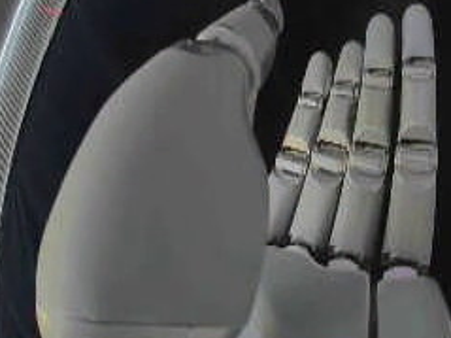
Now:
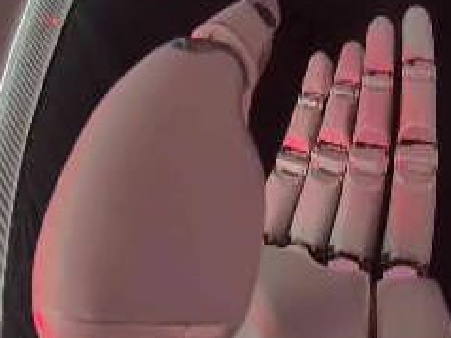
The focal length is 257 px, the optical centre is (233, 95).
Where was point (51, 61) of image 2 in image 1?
[47, 50]
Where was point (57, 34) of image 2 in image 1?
[54, 24]
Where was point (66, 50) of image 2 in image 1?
[63, 40]
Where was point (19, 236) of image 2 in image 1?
[9, 224]
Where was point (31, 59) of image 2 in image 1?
[27, 47]
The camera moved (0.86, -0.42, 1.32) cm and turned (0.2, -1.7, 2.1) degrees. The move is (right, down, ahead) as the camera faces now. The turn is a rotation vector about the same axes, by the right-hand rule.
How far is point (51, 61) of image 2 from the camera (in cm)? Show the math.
In image 1: (47, 50)
Lens distortion: too large to triangulate
Depth by eye: about 108.9 cm
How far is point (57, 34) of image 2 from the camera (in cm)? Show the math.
In image 1: (54, 24)
Lens distortion: too large to triangulate
Depth by eye: about 111.9 cm
